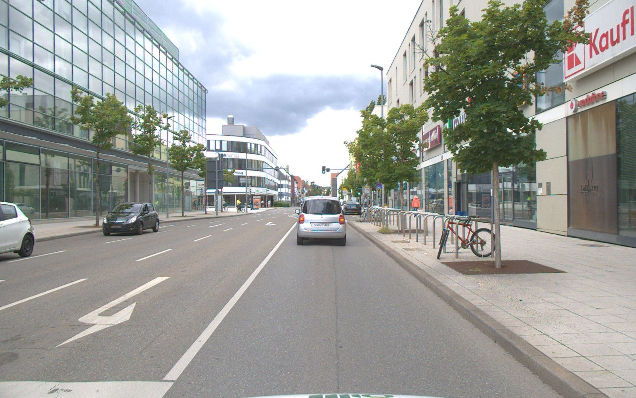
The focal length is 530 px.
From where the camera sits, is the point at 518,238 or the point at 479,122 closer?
the point at 479,122

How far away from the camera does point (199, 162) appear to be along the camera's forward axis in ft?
161

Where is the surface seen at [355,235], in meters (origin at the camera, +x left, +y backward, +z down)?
(-1.42, -23.13, 1.65)

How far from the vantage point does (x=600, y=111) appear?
52.1ft

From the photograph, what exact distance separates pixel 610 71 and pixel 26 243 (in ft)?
55.7

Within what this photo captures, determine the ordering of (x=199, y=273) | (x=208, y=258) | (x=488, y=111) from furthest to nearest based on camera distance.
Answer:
(x=208, y=258) → (x=199, y=273) → (x=488, y=111)

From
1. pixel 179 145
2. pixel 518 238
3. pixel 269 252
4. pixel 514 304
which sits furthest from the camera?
pixel 179 145

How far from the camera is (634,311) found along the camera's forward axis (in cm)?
668

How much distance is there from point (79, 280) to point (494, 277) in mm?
7948

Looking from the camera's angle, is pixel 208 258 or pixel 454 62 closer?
pixel 454 62

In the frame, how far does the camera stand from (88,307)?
778 centimetres

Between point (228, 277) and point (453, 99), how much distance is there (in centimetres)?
582

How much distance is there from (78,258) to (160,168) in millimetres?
35787

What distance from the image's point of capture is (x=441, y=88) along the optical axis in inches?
434

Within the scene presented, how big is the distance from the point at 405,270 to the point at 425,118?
10790mm

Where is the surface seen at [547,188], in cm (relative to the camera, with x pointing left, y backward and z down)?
(-821, -1958, -27)

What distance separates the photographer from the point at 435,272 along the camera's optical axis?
10.6 meters

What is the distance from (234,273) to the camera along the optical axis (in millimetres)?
11231

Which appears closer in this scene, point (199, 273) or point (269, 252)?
point (199, 273)

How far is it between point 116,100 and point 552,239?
78.3 ft

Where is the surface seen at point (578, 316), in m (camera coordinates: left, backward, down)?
(-3.12, -6.53, 1.40)

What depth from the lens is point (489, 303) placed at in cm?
748

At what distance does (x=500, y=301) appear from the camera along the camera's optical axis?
7.54m
